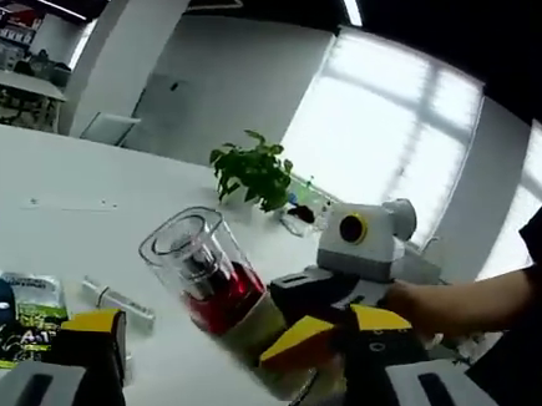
What distance is point x=288, y=64 from the camera at?
A) 3822 mm
B) 2683 mm
Answer:
B
What's the range from the camera to point x=272, y=349?
A) 258 mm
B) 124 mm
Answer:
B
Check whether the distance from the camera to point x=259, y=290 exceeds 200 mm.
A) Yes
B) No
Answer:
B
Which is closer to where the photo was taken from, point x=292, y=77 or point x=193, y=364?
A) point x=193, y=364
B) point x=292, y=77
Answer:
A
Checking: how far is point x=25, y=267 from my camera right now?
A) 134 mm
B) 36 mm
C) 69 mm
D) 259 mm
Answer:
D
Depth to point x=38, y=233, please.
A) 232 mm
B) 335 mm
Answer:
B
Distance between point x=38, y=233 and point x=272, y=349 please
A) 744 mm
B) 1180 mm
C) 296 mm
D) 470 mm
Answer:
D
How far off is point x=288, y=64 from point x=25, y=267?
A) 3002 mm
B) 1807 mm
Answer:
A
